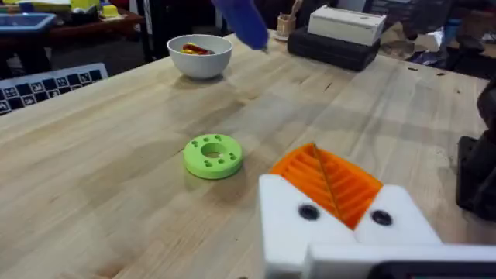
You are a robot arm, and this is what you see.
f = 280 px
**How far should the jaws open to grab the lime-green disc?
(A) 4.4 cm (B) 2.3 cm (C) 8.5 cm**
C

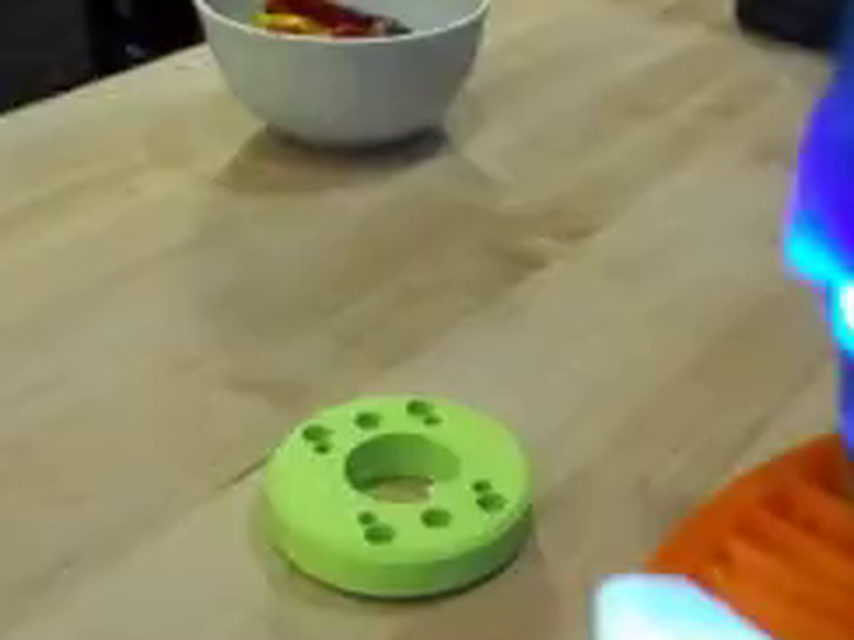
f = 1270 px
**How far should the jaws open to grab the light green disc?
(A) 13.8 cm (B) 8.5 cm**
B

